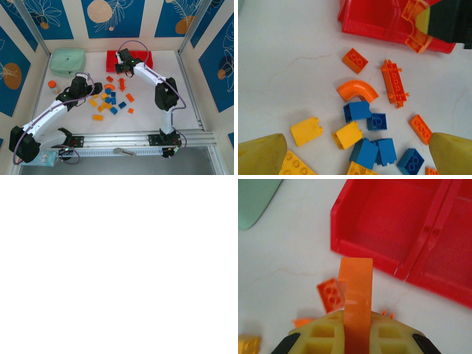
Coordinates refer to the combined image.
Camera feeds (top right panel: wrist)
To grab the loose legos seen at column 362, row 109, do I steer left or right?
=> Right.
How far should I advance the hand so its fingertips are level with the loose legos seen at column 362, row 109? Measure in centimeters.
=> 14.9 cm.
